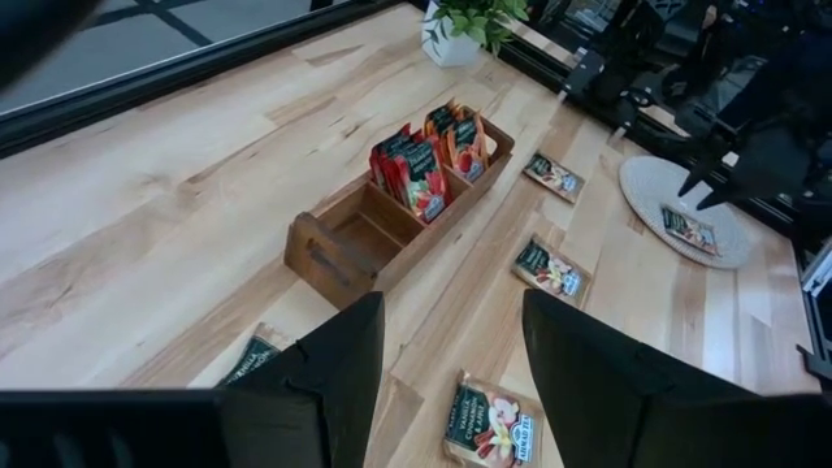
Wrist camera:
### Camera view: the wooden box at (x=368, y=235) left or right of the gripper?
left

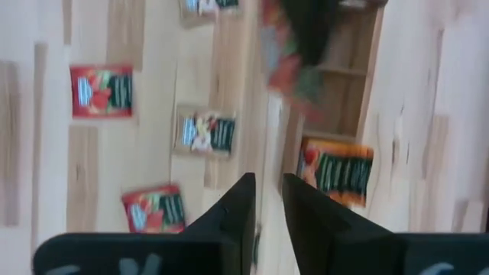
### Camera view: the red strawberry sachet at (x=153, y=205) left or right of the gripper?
left

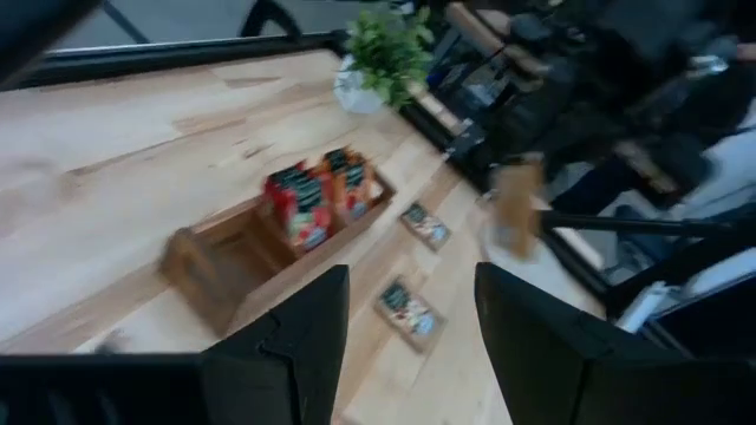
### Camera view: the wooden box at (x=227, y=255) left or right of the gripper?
left

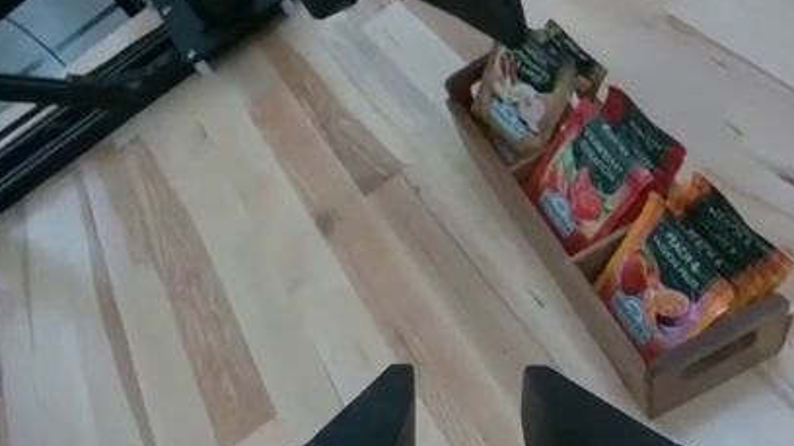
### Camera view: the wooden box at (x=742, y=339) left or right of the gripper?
right

